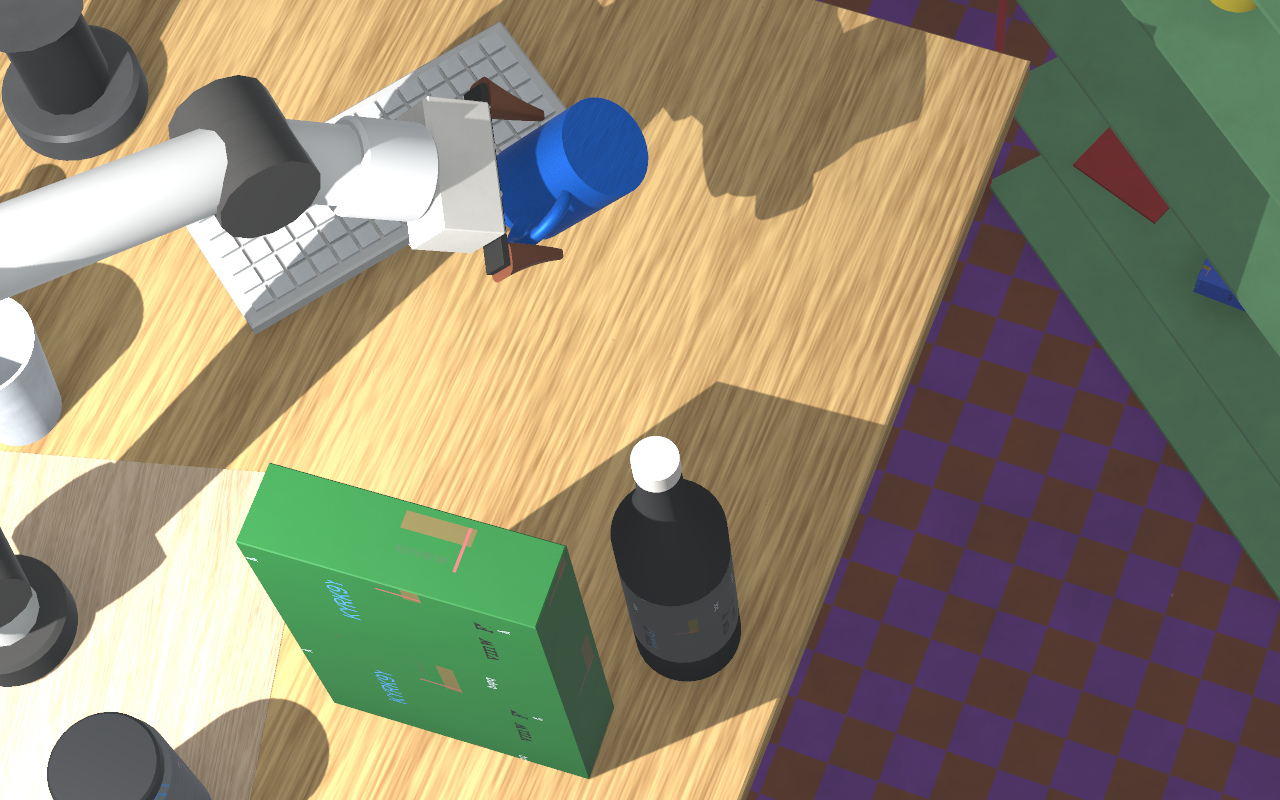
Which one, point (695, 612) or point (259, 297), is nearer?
point (695, 612)

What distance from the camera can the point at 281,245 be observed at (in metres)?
1.892

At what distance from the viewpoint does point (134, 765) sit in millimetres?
1586

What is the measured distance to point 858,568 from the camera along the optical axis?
2.474 m

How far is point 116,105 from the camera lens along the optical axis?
1.940 m

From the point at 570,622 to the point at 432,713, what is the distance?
0.208 m

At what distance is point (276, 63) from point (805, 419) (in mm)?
537

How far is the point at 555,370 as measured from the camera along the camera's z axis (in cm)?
184.4

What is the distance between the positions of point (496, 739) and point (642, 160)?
412 mm

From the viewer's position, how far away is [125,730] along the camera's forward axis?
1.597 m

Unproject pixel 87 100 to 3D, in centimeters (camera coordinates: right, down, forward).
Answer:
(-43.7, -23.7, 193.3)

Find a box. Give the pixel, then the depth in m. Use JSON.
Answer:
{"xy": [432, 617], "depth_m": 1.479}

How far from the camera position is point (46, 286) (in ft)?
6.279

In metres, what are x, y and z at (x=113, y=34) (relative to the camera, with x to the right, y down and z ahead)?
(-0.424, -0.295, 1.971)

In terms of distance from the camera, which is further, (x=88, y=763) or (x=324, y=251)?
(x=324, y=251)

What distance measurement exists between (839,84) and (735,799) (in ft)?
1.923

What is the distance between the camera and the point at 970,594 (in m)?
2.452
